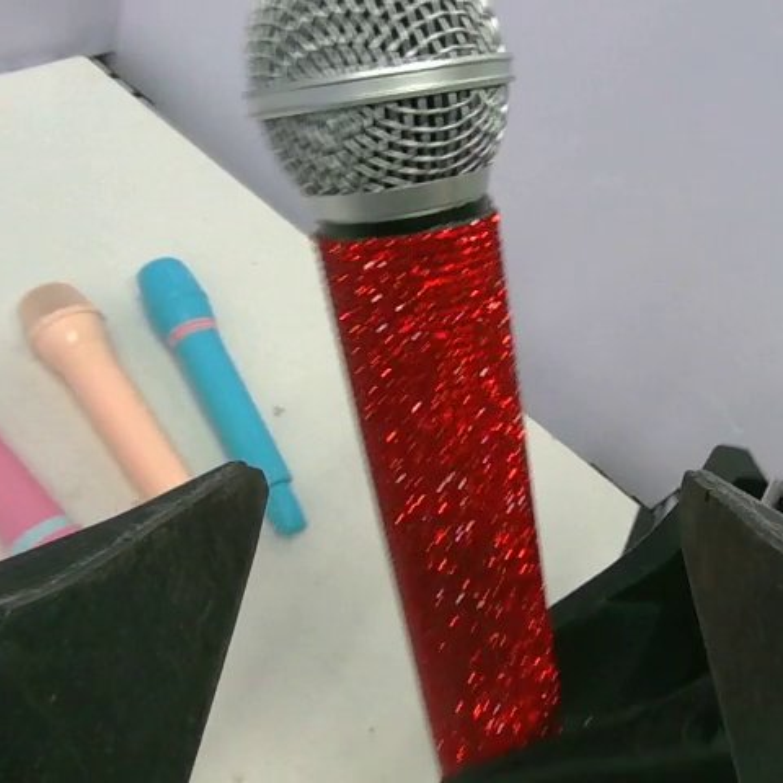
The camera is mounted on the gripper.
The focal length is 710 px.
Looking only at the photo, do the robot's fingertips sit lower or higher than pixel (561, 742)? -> The robot's fingertips are higher in the photo.
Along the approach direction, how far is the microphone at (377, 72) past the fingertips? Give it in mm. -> That'd be 31 mm.
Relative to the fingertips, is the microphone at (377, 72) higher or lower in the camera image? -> The microphone at (377, 72) is higher in the camera image.
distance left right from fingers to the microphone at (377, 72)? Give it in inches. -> 0.5 in to the left, more or less.
